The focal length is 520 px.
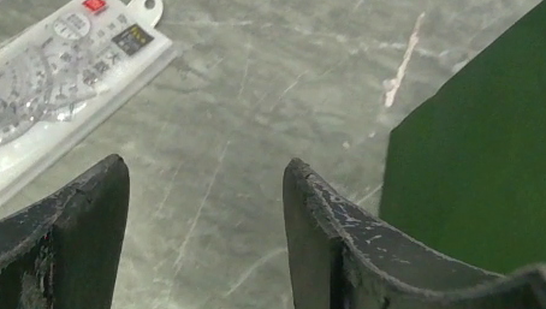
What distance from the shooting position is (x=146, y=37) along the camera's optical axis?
352mm

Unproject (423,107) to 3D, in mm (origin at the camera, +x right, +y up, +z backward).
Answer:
(94, 30, -337)

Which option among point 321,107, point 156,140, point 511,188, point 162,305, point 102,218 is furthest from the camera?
point 321,107

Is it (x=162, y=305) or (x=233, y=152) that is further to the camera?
(x=233, y=152)

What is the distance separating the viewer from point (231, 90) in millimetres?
361

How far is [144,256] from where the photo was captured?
0.990 feet

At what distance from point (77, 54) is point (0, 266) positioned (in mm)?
287

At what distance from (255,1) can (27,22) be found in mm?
169

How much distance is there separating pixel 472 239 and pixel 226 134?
6.39 inches

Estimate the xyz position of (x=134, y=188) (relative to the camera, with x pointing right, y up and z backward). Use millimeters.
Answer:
(-86, -20, -315)

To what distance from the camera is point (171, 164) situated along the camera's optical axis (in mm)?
328

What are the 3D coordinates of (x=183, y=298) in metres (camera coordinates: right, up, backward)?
(-0.052, -0.081, -0.300)

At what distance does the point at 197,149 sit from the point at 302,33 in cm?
13.1

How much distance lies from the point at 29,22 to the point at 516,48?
29.7cm

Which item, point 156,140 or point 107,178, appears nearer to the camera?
point 107,178

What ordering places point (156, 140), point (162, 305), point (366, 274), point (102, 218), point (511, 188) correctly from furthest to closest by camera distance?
point (156, 140) > point (162, 305) > point (511, 188) > point (102, 218) > point (366, 274)

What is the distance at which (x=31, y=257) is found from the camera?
0.081m

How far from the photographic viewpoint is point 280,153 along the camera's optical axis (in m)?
0.353

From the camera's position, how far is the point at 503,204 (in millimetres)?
240

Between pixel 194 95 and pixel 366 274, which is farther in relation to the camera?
pixel 194 95

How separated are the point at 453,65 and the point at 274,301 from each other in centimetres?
24.2

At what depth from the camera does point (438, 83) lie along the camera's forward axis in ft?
1.362

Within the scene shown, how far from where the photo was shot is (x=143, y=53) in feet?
1.142
